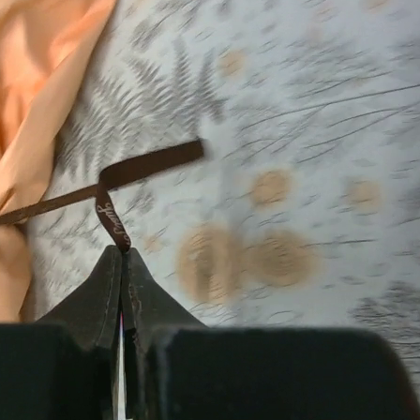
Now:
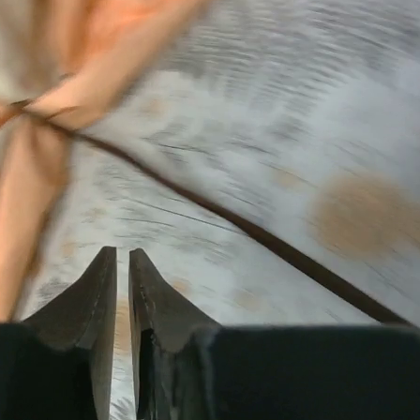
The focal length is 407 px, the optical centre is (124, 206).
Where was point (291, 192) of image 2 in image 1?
[157, 256]
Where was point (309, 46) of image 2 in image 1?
[143, 129]
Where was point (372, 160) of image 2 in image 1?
[210, 214]
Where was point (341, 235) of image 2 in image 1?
[203, 286]
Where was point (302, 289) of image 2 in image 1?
hidden
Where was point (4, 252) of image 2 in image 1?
out of view
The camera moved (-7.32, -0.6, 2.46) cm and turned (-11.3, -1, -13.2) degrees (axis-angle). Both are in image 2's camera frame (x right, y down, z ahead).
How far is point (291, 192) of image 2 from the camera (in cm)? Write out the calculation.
Same point in image 1: (157, 256)
Lens distortion: small
With the camera's turn undone = (157, 256) rotated by (11.3, 1, 13.2) degrees = (161, 183)
Disparity in x = 161 - 291 = -130 px
Pixels from centre = 161 - 124 = 37 px
Depth = (focal length * move right - pixels from centre * move ahead) / disparity = (407 * (-7.32) - 37 * 2.46) / (-130) = (-2979.24 - 91.02) / (-130) = -3070.26 / (-130) = 23.6 cm
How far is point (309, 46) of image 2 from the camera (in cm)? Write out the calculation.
Same point in image 1: (143, 129)
Lens distortion: small
With the camera's turn undone = (143, 129) rotated by (11.3, 1, 13.2) degrees = (179, 50)
Disparity in x = 179 - 309 = -130 px
Pixels from centre = 179 - 124 = 55 px
Depth = (focal length * move right - pixels from centre * move ahead) / disparity = (407 * (-7.32) - 55 * 2.46) / (-130) = (-2979.24 - 135.3) / (-130) = -3114.54 / (-130) = 24.0 cm
